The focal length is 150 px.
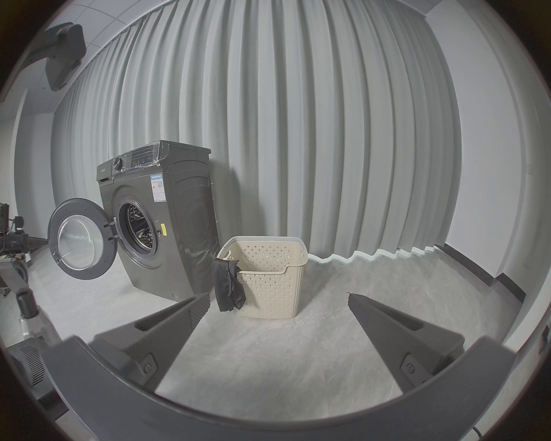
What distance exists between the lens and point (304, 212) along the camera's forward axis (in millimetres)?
1047

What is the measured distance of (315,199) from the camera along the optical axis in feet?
3.44

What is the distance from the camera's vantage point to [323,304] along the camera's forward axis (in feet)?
2.47

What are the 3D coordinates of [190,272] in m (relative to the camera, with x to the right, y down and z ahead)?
(-0.425, 0.258, 0.653)

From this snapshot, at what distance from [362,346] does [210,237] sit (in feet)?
3.27

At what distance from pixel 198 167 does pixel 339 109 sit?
0.96 meters

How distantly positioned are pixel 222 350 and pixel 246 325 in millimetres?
169

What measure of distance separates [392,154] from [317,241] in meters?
0.87

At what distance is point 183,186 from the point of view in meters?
0.60

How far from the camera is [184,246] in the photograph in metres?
0.61

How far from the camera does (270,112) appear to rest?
2.759 ft

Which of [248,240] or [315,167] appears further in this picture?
[315,167]

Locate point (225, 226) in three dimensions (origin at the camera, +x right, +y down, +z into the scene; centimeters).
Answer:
(-39.6, 5.2, 113.0)

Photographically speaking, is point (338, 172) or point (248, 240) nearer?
point (248, 240)

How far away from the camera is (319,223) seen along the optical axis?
1086 millimetres

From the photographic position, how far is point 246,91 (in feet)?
2.62
